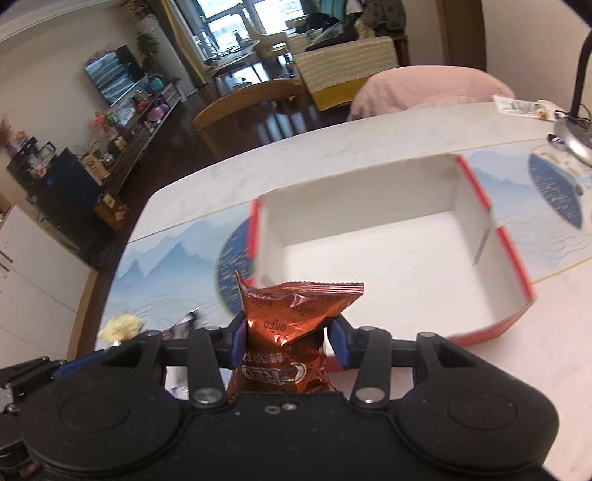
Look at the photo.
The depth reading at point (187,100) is 3.8m.
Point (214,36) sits 3.5m from the camera.
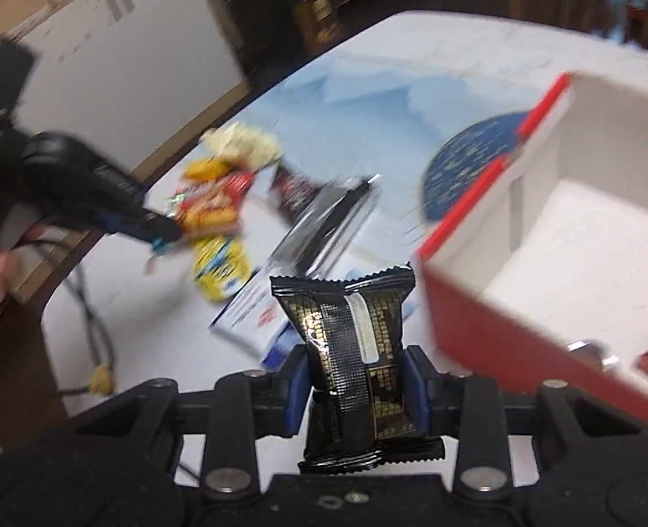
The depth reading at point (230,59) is 2.1m.
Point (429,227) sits 0.4m from the camera.
